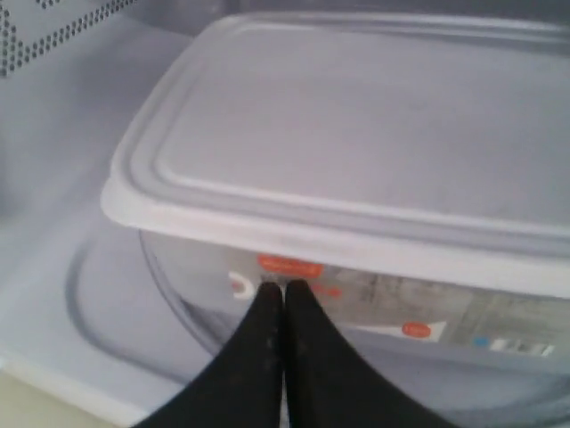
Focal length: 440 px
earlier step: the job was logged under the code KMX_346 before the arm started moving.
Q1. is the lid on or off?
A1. it's on

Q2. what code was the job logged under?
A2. it was logged under KMX_346.

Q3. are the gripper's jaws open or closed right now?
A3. the gripper looks closed.

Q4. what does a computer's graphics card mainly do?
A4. it handles the work of drawing images and video for the screen.

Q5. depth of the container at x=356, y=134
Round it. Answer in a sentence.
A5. Its depth is about 14cm.

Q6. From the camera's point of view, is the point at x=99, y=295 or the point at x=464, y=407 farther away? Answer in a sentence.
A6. The point at x=99, y=295 is farther.

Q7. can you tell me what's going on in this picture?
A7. a clear container with a pale lid sits on a light grey surface, with a dark gripper pointing towards it from the bottom of the view.

